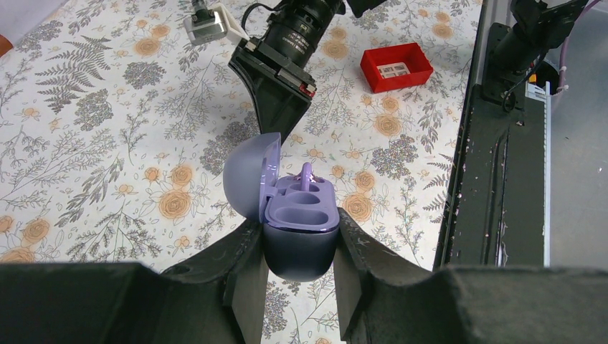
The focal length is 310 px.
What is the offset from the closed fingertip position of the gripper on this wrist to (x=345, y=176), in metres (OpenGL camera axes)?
(0.059, 0.017, -0.282)

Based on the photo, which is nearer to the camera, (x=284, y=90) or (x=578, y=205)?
(x=284, y=90)

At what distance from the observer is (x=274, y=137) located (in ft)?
0.439

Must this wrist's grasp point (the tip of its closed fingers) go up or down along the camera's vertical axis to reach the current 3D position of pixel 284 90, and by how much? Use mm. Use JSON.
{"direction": "up", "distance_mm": 115}

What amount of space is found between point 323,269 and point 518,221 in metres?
0.419

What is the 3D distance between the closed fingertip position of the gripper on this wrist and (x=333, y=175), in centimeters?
28.6

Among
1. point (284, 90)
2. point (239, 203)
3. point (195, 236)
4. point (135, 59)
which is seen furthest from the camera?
point (135, 59)

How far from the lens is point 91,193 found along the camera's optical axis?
391 mm

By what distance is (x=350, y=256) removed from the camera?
8.9 cm

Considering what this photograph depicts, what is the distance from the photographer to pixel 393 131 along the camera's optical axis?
472 mm

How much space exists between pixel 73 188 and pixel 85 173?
0.024 metres

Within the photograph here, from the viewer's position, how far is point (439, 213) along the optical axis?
0.419 meters

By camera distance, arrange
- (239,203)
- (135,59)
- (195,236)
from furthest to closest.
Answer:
(135,59), (195,236), (239,203)

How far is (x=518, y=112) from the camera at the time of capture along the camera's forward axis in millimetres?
505

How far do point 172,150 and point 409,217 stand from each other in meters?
0.337

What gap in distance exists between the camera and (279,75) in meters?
0.337

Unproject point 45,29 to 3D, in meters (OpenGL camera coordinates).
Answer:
(-0.430, 0.242, -0.505)

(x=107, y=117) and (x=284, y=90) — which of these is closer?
(x=284, y=90)

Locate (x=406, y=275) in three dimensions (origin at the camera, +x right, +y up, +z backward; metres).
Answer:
(0.023, -0.023, -0.070)

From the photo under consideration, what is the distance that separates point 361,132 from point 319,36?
162 millimetres

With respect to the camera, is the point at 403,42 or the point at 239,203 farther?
the point at 403,42

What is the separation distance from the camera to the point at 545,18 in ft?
1.393

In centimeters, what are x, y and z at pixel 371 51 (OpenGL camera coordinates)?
(10.8, 20.1, -50.0)

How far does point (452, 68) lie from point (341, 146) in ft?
0.883

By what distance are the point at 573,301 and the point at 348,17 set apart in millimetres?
629

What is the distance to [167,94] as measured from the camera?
46.7 centimetres

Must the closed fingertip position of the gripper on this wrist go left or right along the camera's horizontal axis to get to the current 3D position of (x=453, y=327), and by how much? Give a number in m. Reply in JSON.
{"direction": "right", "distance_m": 0.019}
